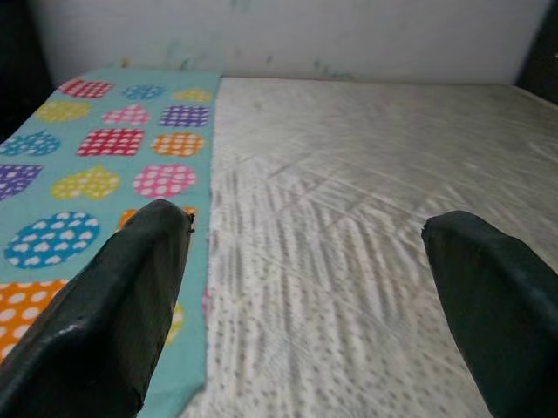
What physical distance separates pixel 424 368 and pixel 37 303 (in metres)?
0.515

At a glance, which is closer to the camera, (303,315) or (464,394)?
(464,394)

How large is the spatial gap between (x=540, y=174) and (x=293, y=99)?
28.52 inches

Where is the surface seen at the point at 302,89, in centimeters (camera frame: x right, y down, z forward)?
(7.9, -41.7, 127.4)

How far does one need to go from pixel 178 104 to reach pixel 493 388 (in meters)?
1.106

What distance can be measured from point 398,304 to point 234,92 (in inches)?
36.24

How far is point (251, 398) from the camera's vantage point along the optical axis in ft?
1.310

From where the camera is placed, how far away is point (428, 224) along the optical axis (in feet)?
0.336

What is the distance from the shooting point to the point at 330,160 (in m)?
0.857

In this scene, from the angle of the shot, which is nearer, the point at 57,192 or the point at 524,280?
the point at 524,280

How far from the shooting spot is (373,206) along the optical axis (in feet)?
2.342

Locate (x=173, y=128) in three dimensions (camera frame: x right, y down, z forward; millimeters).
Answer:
(-283, -206, 944)

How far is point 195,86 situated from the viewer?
1200 mm

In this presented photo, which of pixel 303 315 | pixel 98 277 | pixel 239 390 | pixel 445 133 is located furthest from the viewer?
pixel 445 133

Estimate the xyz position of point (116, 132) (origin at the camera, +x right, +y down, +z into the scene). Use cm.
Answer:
(-41.2, -18.5, 89.8)

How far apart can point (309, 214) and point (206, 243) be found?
204 millimetres

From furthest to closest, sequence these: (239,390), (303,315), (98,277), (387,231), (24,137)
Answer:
(24,137) > (387,231) > (303,315) > (239,390) > (98,277)

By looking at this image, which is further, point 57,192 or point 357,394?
point 57,192

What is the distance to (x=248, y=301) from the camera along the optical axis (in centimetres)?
50.7

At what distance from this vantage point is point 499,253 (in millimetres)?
74

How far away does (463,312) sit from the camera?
0.280 ft

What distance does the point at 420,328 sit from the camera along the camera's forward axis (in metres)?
0.485

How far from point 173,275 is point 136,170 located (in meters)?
0.744
